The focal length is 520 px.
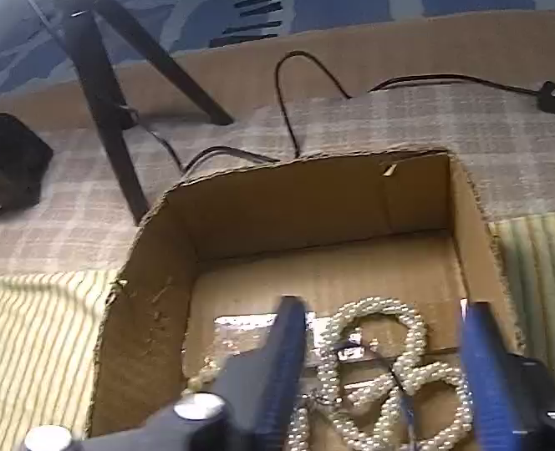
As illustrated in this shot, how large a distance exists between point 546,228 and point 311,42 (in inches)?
11.53

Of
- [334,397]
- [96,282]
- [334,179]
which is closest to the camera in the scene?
[334,397]

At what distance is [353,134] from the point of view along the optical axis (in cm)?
36.4

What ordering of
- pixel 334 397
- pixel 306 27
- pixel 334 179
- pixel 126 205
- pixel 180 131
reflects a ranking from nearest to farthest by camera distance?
pixel 334 397 → pixel 334 179 → pixel 126 205 → pixel 180 131 → pixel 306 27

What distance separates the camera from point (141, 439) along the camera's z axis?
0.250ft

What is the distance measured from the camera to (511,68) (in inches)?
14.43

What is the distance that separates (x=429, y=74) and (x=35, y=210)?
1.165ft

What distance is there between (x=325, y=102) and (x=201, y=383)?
239 millimetres

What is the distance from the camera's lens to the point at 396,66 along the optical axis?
0.405 m

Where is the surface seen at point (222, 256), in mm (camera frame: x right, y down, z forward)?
(-34, 19, 314)

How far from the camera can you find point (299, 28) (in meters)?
0.516

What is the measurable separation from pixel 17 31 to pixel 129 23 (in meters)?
0.654

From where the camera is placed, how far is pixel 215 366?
26.8cm

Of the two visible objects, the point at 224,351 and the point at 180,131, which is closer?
the point at 224,351

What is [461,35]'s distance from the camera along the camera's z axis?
411 mm

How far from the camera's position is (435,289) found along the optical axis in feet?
0.853

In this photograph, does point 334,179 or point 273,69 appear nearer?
point 334,179

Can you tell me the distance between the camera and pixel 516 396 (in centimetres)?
7.8

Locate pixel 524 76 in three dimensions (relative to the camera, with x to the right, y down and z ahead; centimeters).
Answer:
(19.0, -11.6, 35.6)

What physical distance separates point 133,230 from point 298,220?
0.145 meters

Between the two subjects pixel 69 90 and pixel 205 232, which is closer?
pixel 205 232

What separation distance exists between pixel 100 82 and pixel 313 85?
17.6 centimetres

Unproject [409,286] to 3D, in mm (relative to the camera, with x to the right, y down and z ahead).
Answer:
(69, 33, 266)
